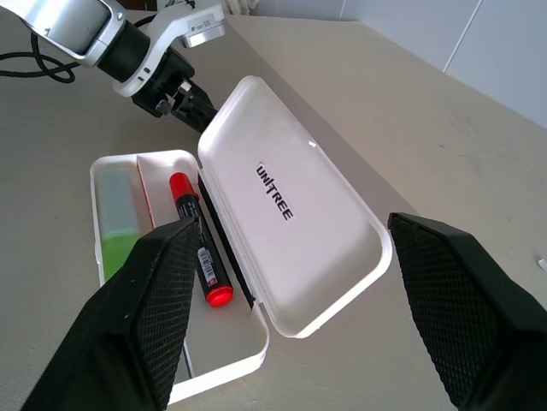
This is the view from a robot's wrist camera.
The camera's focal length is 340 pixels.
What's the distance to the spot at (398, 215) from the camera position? Approx. 100 mm.
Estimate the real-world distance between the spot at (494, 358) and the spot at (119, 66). Approx. 317 mm.
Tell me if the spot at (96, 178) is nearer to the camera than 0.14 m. No.
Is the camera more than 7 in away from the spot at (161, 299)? No.
